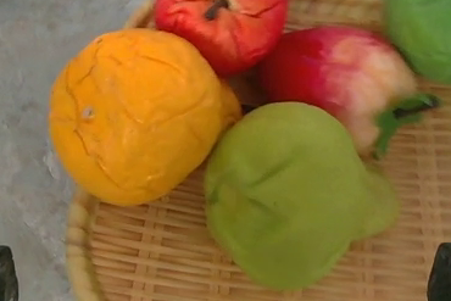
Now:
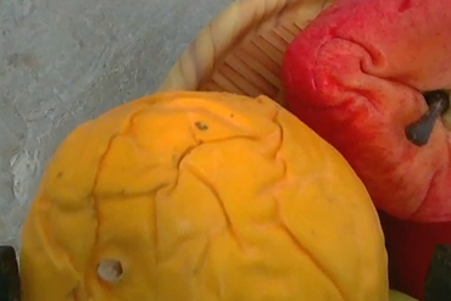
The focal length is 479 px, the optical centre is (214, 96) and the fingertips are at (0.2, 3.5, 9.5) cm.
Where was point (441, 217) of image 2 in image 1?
[254, 52]
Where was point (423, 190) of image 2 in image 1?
[232, 42]
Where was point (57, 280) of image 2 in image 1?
[67, 129]
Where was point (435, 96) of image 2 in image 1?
out of view
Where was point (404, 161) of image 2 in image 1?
[216, 33]
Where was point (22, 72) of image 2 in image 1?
[31, 112]
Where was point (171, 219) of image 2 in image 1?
[101, 79]
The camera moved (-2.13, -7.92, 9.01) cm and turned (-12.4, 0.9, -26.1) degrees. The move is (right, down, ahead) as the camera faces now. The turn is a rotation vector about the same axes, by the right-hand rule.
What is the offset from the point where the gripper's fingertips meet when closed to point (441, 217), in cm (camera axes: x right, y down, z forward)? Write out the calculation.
Match in image 1: (254, 52)
Lens distortion: small
With the camera's turn undone = (254, 52) rotated by (12.4, -0.9, 26.1) degrees = (288, -31)
Parallax in y = -31 - 217 = -248 px
Pixels from centre = -31 - 96 = -127 px
Depth = (focal length * move down - pixels from centre * move ahead) / parallax = (479 * (-7.92) - (-127) * 9.01) / (-248) = (-3793.68 - (-1144.27)) / (-248) = -2649.41 / (-248) = 10.7 cm
Right of the camera = (x - centre x) * depth / focal length = (441 - 214) * 10.7 / 479 = 5.1 cm
Down from the camera = (y - centre y) * depth / focal length = (217 - 96) * 10.7 / 479 = 2.7 cm
From the fingertips = (right, down, depth) - fingertips = (5.1, 2.7, 10.7) - (0.2, 3.5, 9.5) = (4.9, -0.8, 1.2) cm
Would closing now pinch that exact spot? maybe
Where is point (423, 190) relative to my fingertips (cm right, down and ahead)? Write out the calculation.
Match in image 1: (232, 42)
Lens distortion: small
With the camera's turn undone = (232, 42) rotated by (12.4, -0.9, 26.1) degrees = (272, -51)
Parallax in y = -51 - 190 = -241 px
Pixels from centre = -51 - 96 = -147 px
Depth = (focal length * move down - pixels from centre * move ahead) / parallax = (479 * (-7.92) - (-147) * 9.01) / (-241) = (-3793.68 - (-1324.47)) / (-241) = -2469.21 / (-241) = 10.2 cm
Right of the camera = (x - centre x) * depth / focal length = (423 - 214) * 10.2 / 479 = 4.5 cm
Down from the camera = (y - centre y) * depth / focal length = (190 - 96) * 10.2 / 479 = 2.0 cm
From the fingertips = (right, down, depth) - fingertips = (4.5, 2.0, 10.2) - (0.2, 3.5, 9.5) = (4.3, -1.5, 0.7) cm
Would closing now pinch that exact spot? maybe
